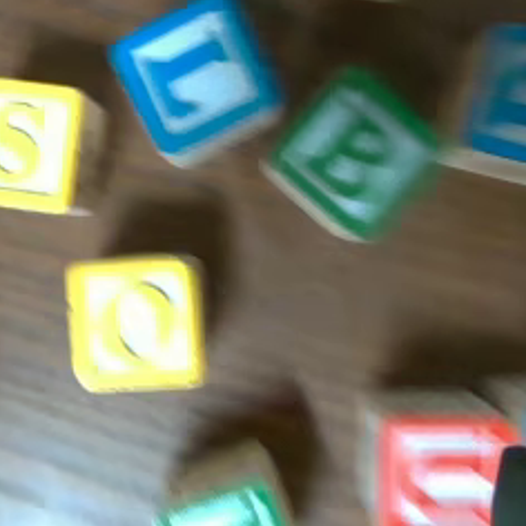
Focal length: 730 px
If the yellow cube at (x=134, y=297) slid steadily rightward across the picture while the red-printed block at (x=442, y=453) stayed put, would their side-to-side gap shrink at first?
(A) yes (B) no
Answer: (A)
If an outpainting tool extended the scene outward past the yellow cube at (x=134, y=297), away from the red-printed block at (x=442, y=453), which border would grow, right or left?
(A) right (B) left
Answer: (B)
